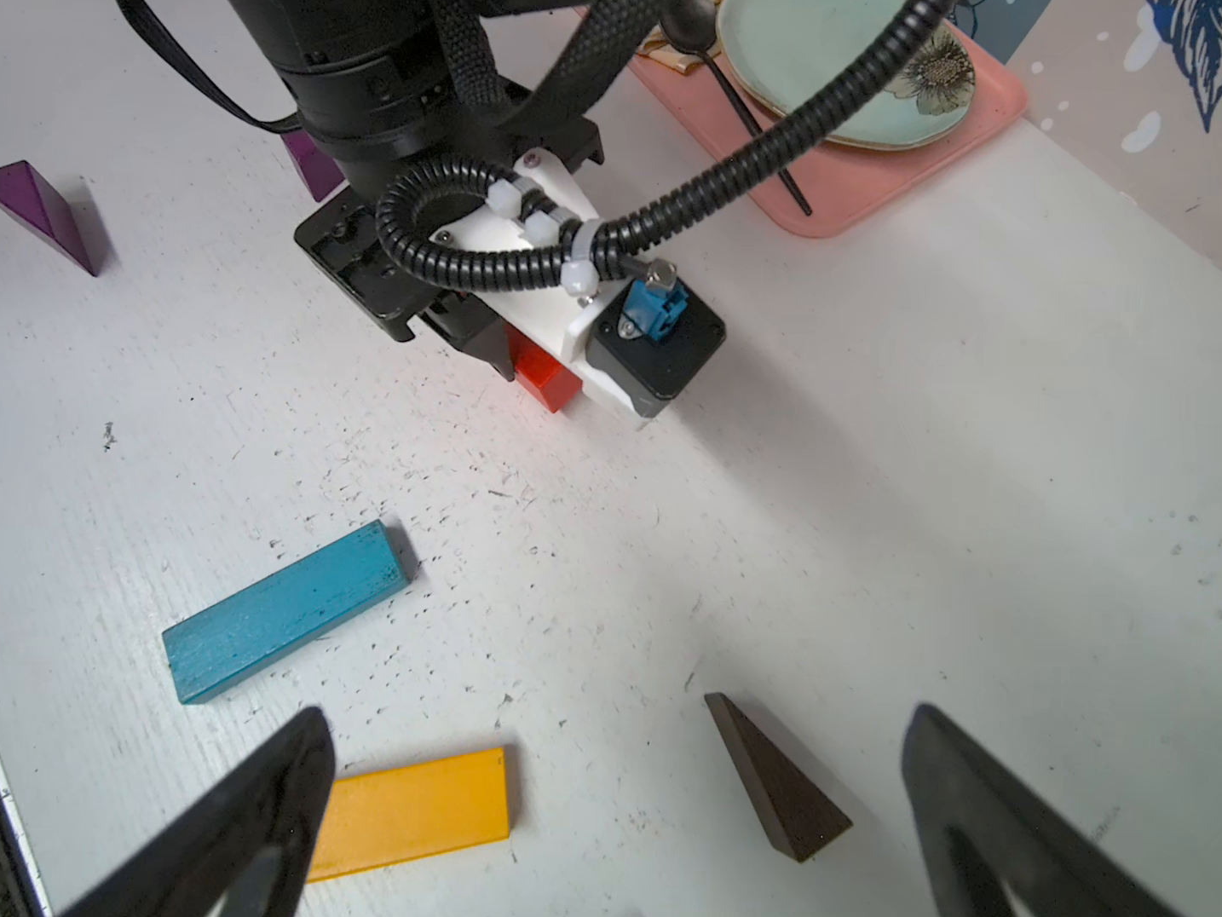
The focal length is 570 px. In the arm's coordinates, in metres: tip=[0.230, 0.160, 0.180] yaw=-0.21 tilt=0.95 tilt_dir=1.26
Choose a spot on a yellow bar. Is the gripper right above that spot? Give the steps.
Yellow bar: pixel (423, 810)
Where the gripper would land: (566, 732)
Offset right in the image ≈ -0.054 m
Offset up in the image ≈ -0.025 m
Image right, in the arm's axes = (cos(yaw), sin(yaw)) = (cos(-0.21), sin(-0.21)) = (0.978, -0.208)
Image up, in the arm's axes = (-sin(yaw), cos(yaw)) = (0.208, 0.978)
Move = offset right · image right + offset up · image up = -0.054 · (0.978, -0.208) + (-0.025) · (0.208, 0.978) = (-0.058, -0.013) m
Target = tip + move = (0.230, 0.160) + (-0.058, -0.013) = (0.172, 0.147) m
Distance to move = √((-0.058)² + (-0.013)²) = 0.059 m
Lined up (within 0.02 m)? 0.059 ≥ 0.02, so no
